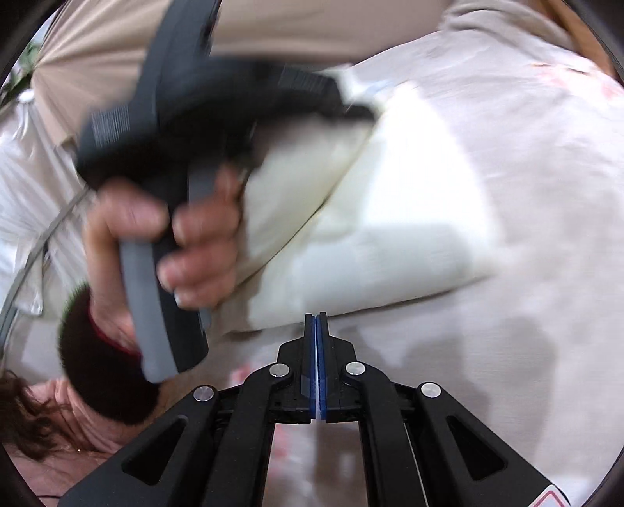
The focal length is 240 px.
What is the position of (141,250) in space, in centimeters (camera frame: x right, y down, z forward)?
(-8.2, -0.6, 9.5)

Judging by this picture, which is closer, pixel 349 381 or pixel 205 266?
pixel 349 381

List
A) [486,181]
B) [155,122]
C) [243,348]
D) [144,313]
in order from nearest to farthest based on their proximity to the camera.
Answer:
1. [155,122]
2. [144,313]
3. [486,181]
4. [243,348]

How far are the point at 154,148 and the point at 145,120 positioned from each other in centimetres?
1.2

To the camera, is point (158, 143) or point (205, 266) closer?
point (158, 143)

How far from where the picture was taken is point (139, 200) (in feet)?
0.26

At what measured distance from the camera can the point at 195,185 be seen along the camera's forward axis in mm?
100

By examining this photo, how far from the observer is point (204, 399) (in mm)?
62

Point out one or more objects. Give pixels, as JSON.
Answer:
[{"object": "blanket", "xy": [546, 156]}, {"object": "dark sleeve", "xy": [101, 351]}]

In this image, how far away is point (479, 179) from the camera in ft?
0.52

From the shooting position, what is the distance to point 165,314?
103mm

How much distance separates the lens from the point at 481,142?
0.17 m

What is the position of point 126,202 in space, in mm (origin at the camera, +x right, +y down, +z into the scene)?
(-77, -25, 77)

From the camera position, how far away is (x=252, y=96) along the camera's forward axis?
0.07m

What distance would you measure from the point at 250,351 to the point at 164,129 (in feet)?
0.63

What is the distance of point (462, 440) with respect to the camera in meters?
0.05

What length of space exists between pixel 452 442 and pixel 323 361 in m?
0.06

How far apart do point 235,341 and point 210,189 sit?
0.17 meters
